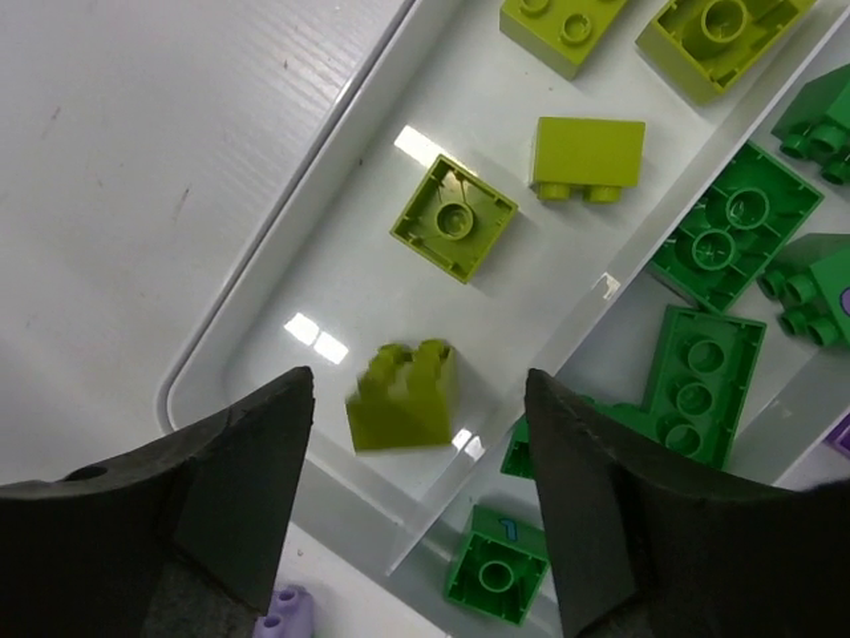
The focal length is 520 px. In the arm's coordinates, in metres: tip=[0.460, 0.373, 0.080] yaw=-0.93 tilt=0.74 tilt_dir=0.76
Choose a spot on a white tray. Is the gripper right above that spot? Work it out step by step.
White tray: at (349, 291)
Where the gripper would land: (435, 350)
Error right in the picture ≈ -0.036 m
Error up in the picture ≈ 0.020 m
Picture right, in the arm's axes = (cos(yaw), sin(yaw)) = (cos(-0.93), sin(-0.93)) = (0.598, -0.802)
Picture up, in the arm's axes = (-sin(yaw), cos(yaw)) = (0.802, 0.598)
Move = error right × picture right + error up × picture up = -0.036 × (0.598, -0.802) + 0.020 × (0.802, 0.598) = (-0.005, 0.041) m
Goal = tip + move = (0.460, 0.373) + (-0.005, 0.041) = (0.455, 0.414) m
Length of the move = √((-0.005)² + 0.041²) = 0.041 m
Lined up (within 0.02 m)? 0.041 ≥ 0.02, so no
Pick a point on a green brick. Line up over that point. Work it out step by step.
Green brick: at (757, 202)
Where the gripper would land: (435, 350)
Error right in the picture ≈ 0.105 m
Error up in the picture ≈ 0.051 m
Picture right, in the arm's axes = (cos(yaw), sin(yaw)) = (cos(-0.93), sin(-0.93)) = (0.598, -0.802)
Picture up, in the arm's axes = (-sin(yaw), cos(yaw)) = (0.802, 0.598)
Move = error right × picture right + error up × picture up = 0.105 × (0.598, -0.802) + 0.051 × (0.802, 0.598) = (0.104, -0.054) m
Goal = tip + move = (0.460, 0.373) + (0.104, -0.054) = (0.564, 0.319) m
Length of the move = √(0.104² + (-0.054)²) = 0.117 m
Lined up before the move (within 0.02 m)? 0.117 ≥ 0.02, so no
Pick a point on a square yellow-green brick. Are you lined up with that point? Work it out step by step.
Square yellow-green brick: at (591, 156)
Where the gripper would land: (435, 350)
Error right in the picture ≈ 0.051 m
Error up in the picture ≈ 0.065 m
Picture right, in the arm's axes = (cos(yaw), sin(yaw)) = (cos(-0.93), sin(-0.93)) = (0.598, -0.802)
Picture up, in the arm's axes = (-sin(yaw), cos(yaw)) = (0.802, 0.598)
Move = error right × picture right + error up × picture up = 0.051 × (0.598, -0.802) + 0.065 × (0.802, 0.598) = (0.083, -0.002) m
Goal = tip + move = (0.460, 0.373) + (0.083, -0.002) = (0.543, 0.371) m
Length of the move = √(0.083² + (-0.002)²) = 0.083 m
Lined up (within 0.02 m)? 0.083 ≥ 0.02, so no
